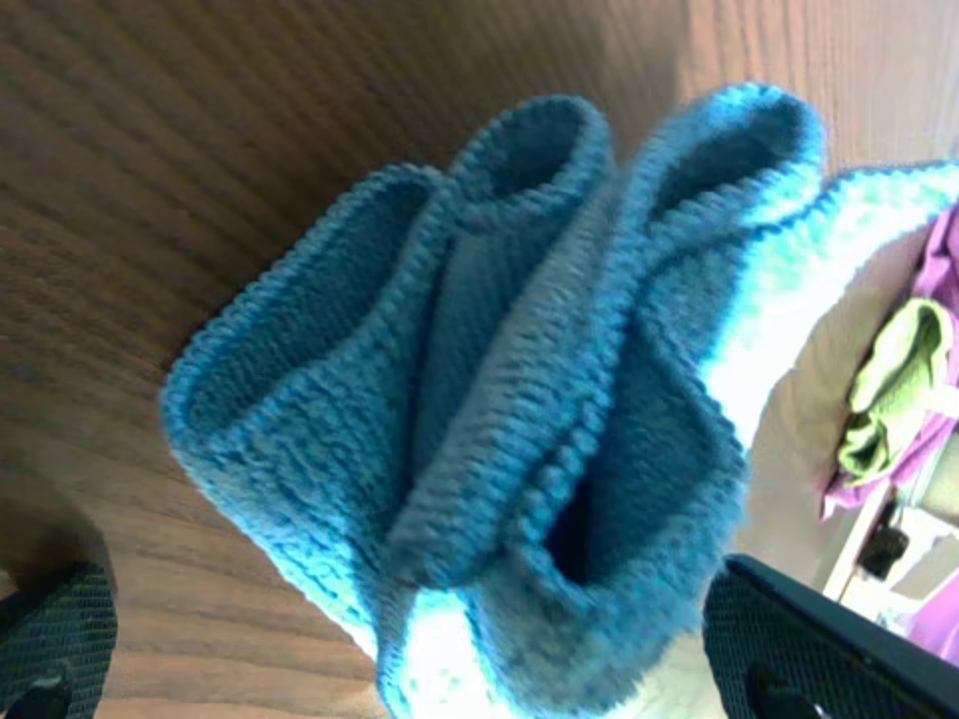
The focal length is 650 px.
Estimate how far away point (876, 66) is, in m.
0.281
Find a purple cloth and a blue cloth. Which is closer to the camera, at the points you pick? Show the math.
Purple cloth: pixel (944, 282), depth ≈ 57.0 cm
Blue cloth: pixel (420, 372), depth ≈ 9.6 cm
Comparison: 9.6 < 57.0
Closer to the camera: blue cloth
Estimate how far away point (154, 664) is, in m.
0.112
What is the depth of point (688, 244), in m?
0.089
